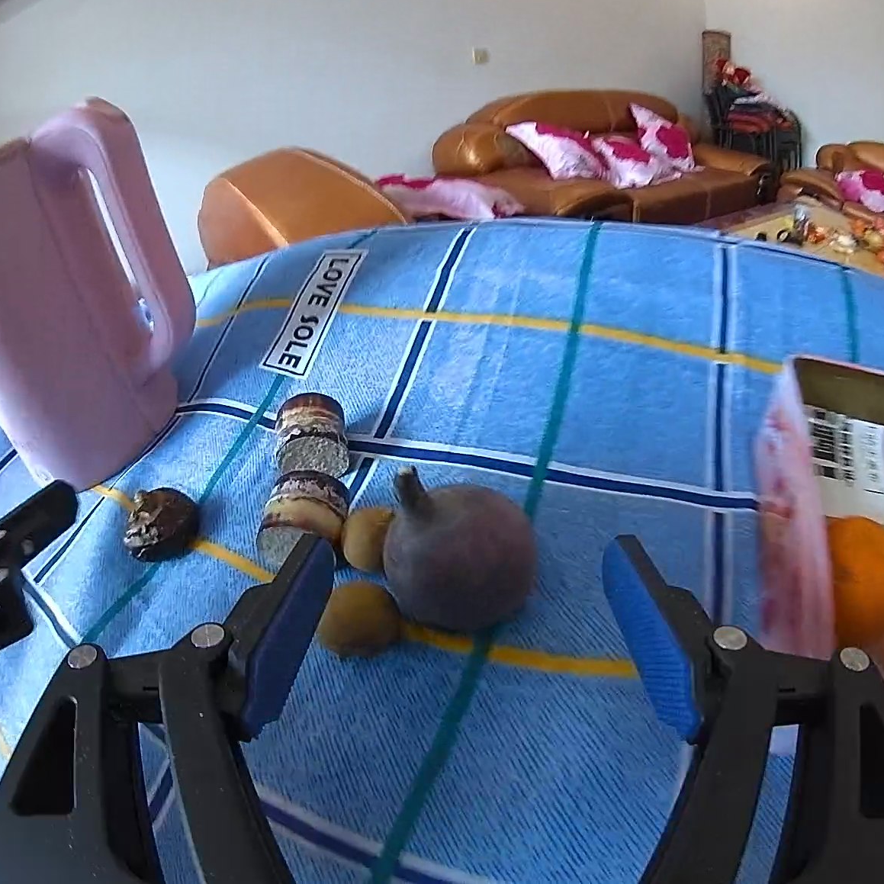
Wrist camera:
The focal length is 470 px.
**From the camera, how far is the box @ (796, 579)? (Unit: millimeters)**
107

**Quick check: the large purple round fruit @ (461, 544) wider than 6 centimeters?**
No.

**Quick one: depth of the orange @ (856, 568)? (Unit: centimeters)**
9.9

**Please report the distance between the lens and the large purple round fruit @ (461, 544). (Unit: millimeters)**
128

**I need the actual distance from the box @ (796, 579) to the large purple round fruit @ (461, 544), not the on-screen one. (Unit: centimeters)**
10.2

